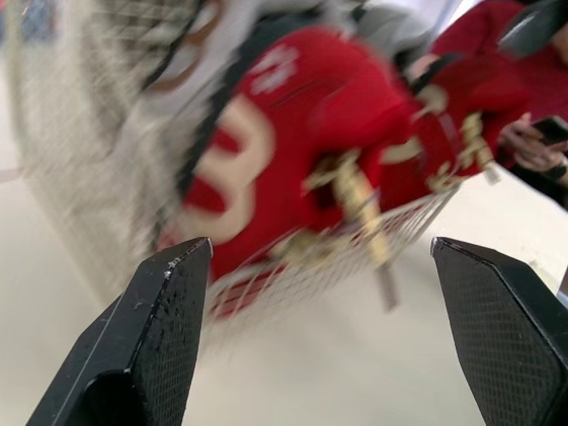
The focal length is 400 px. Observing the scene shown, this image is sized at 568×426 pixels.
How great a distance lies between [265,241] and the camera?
14.5 cm

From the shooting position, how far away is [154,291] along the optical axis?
0.222ft

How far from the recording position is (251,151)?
0.480 feet

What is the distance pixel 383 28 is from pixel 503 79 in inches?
3.24

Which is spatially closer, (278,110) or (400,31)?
(278,110)

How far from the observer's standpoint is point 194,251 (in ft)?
0.297

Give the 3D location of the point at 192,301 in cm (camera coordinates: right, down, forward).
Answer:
(-2.0, 1.9, 8.6)

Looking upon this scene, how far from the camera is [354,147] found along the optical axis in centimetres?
13.1

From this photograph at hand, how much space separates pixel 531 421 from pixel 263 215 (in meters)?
0.100

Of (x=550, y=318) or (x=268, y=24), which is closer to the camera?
(x=550, y=318)

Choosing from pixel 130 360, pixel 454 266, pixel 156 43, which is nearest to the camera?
pixel 130 360

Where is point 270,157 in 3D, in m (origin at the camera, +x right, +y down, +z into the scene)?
(-0.005, -0.020, 0.142)

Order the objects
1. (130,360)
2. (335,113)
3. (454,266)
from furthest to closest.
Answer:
(335,113)
(454,266)
(130,360)

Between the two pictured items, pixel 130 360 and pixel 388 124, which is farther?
pixel 388 124

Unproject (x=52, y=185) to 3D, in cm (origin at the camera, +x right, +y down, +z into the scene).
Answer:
(-16.3, -1.9, 28.0)

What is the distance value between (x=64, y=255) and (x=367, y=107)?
0.212 metres

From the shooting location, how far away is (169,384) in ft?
0.225

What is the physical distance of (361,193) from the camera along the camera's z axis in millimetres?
140

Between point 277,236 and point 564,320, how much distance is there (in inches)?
3.68

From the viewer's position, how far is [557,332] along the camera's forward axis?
6.0cm

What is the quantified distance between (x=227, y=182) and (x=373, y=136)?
56 millimetres

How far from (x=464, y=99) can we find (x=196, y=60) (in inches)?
6.02

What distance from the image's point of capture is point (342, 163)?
0.458 ft
